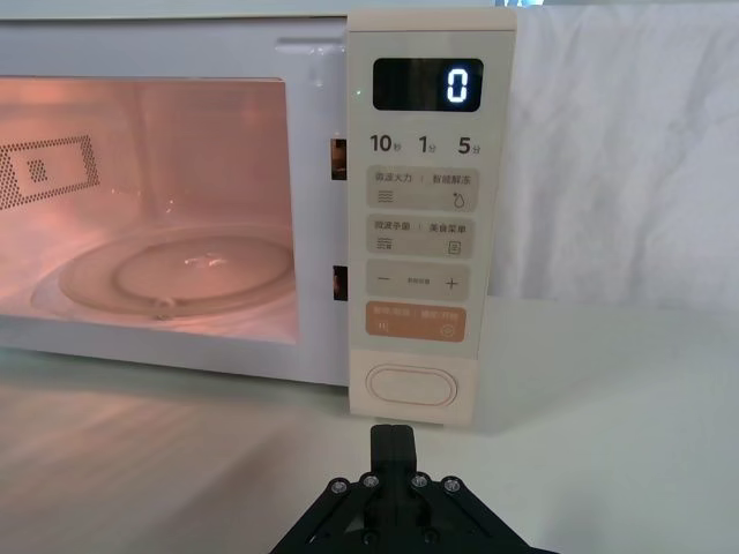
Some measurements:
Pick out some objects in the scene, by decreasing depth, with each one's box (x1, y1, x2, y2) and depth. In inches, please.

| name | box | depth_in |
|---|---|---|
| glass turntable plate | [59, 227, 294, 319] | 16.9 |
| white microwave oven | [0, 8, 515, 422] | 10.0 |

